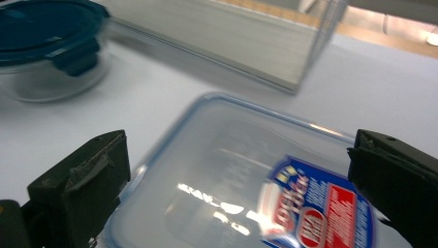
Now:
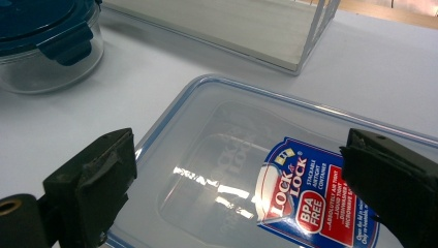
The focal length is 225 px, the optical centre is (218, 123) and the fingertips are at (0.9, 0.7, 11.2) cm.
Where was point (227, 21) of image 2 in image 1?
[230, 39]
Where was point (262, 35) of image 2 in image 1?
[263, 54]
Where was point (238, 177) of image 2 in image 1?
[242, 192]
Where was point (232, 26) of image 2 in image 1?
[235, 44]
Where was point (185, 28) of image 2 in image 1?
[189, 44]
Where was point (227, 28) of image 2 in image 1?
[230, 46]
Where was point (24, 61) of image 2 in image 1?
[32, 71]
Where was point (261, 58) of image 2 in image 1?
[261, 76]
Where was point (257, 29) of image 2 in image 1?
[258, 48]
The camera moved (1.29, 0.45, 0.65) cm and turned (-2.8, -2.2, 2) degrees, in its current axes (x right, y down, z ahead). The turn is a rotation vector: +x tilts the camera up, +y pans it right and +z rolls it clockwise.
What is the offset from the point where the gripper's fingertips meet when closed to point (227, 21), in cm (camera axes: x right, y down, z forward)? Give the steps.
In image 1: (230, 39)
Lens distortion: small
Corrected for the turn = (230, 39) rotated by (2.8, 2.2, -2) degrees = (236, 25)
Parallax in x = 236 - 227 = 9 px, too small to triangulate
Estimated depth ~ 31.5 cm
Right of the camera = (x - centre x) * depth / focal length = (227 - 218) * 31.5 / 225 = 1.3 cm
Down from the camera = (y - centre y) * depth / focal length = (21 - 123) * 31.5 / 225 = -14.3 cm
Offset = (right, down, depth) - fingertips = (1.3, -14.3, 31.5) - (0.9, 0.7, 11.2) = (0.4, -15.0, 20.3) cm
Is that point where the fingertips would close? no
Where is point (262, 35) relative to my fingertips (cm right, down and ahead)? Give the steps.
In image 1: (263, 54)
Lens distortion: small
Corrected for the turn = (263, 54) rotated by (2.8, 2.2, -2) degrees = (270, 39)
Parallax in x = 270 - 262 = 8 px, too small to triangulate
Estimated depth ~ 29.3 cm
Right of the camera = (x - centre x) * depth / focal length = (262 - 218) * 29.3 / 225 = 5.7 cm
Down from the camera = (y - centre y) * depth / focal length = (35 - 123) * 29.3 / 225 = -11.5 cm
Offset = (right, down, depth) - fingertips = (5.7, -11.5, 29.3) - (0.9, 0.7, 11.2) = (4.8, -12.2, 18.1) cm
Is that point where the fingertips would close? no
